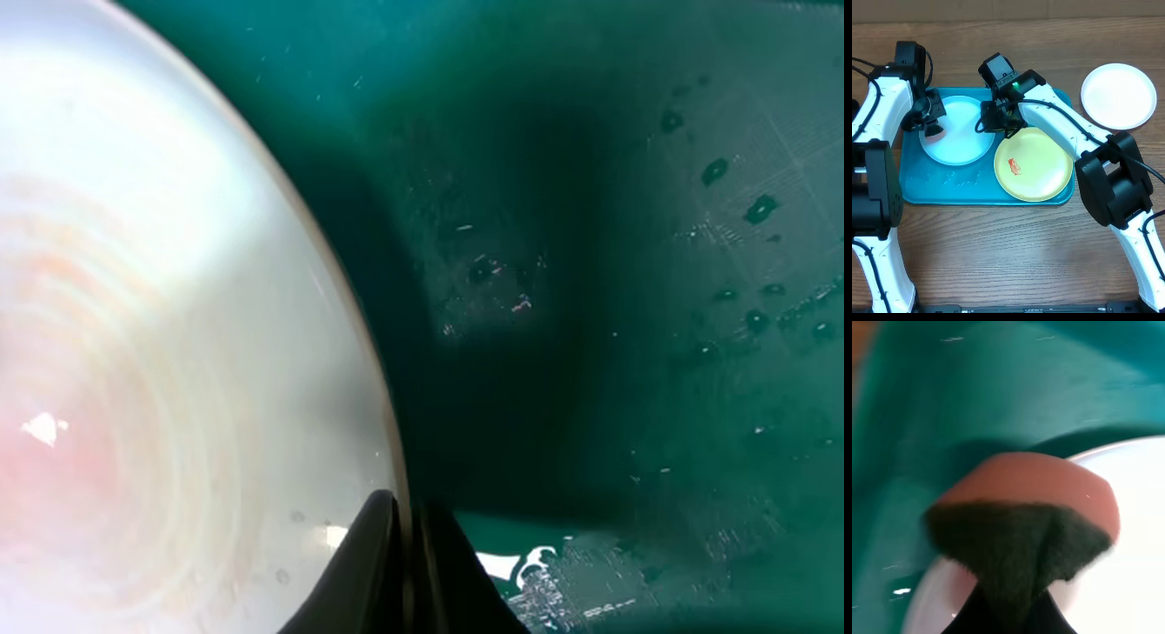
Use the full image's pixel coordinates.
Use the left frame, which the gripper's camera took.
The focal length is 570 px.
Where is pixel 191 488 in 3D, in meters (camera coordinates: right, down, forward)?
(-0.045, 0.033, 0.110)

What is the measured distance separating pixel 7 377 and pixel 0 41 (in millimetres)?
66

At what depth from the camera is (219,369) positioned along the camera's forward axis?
4.07 inches

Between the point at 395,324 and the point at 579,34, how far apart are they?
5.3 centimetres

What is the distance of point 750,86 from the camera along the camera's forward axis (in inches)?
3.19

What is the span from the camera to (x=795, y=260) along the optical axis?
0.275 ft

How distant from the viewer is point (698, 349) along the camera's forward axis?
0.090 metres

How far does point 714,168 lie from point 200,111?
8.3 cm

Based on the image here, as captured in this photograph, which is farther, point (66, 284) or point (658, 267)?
point (66, 284)

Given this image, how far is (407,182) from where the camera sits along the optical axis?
9.6cm

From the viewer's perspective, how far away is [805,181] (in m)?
0.082

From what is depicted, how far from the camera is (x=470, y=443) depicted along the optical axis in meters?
0.101

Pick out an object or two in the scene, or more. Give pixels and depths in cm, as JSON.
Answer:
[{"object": "tray floor", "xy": [762, 264], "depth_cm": 8.5}]

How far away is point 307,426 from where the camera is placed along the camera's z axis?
0.100 m

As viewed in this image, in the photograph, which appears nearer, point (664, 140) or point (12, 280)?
point (664, 140)

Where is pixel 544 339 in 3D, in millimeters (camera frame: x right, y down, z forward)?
(20, 4, 95)

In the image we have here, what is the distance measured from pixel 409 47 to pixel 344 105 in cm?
1.4
